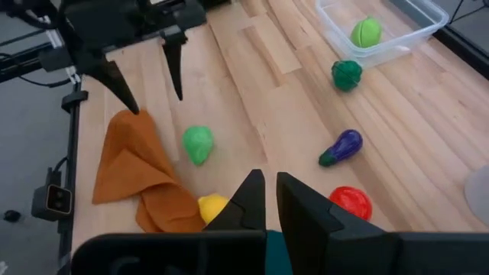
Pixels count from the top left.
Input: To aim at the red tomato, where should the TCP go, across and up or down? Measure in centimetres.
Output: Right: 12.5cm, then down: 12.5cm
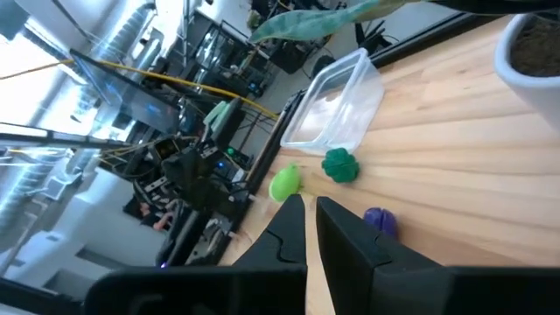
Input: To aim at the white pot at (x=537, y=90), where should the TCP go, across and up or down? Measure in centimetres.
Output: Right: 13.9cm, then up: 3.6cm
